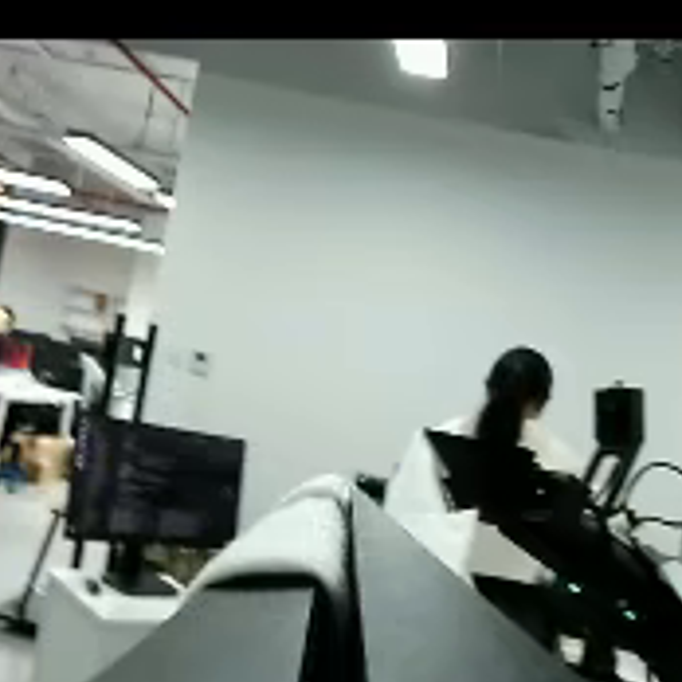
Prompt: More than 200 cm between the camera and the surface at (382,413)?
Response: yes

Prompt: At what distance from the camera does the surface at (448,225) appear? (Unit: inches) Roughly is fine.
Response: 193 in from the camera.

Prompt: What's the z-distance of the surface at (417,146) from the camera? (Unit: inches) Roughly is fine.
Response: Approximately 195 in.

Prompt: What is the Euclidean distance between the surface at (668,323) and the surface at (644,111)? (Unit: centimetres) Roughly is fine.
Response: Best guess: 108 cm.

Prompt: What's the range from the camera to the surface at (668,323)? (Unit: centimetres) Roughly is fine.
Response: Depth: 470 cm.

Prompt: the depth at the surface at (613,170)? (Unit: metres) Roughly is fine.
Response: It's 4.80 m away.

